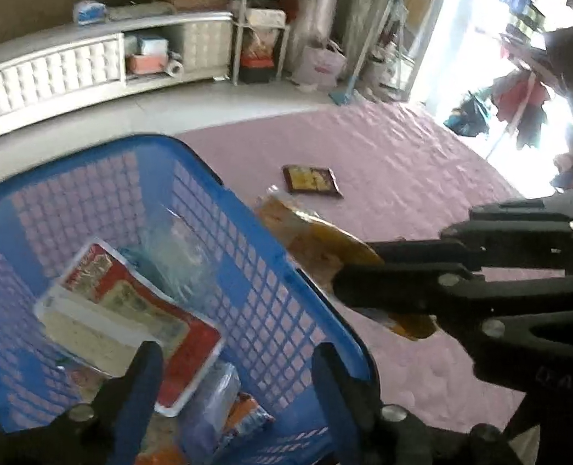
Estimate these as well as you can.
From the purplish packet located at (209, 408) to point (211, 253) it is 5 inches.
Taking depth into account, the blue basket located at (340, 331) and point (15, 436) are 6 inches apart.
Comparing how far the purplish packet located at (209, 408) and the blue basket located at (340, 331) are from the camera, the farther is the purplish packet.
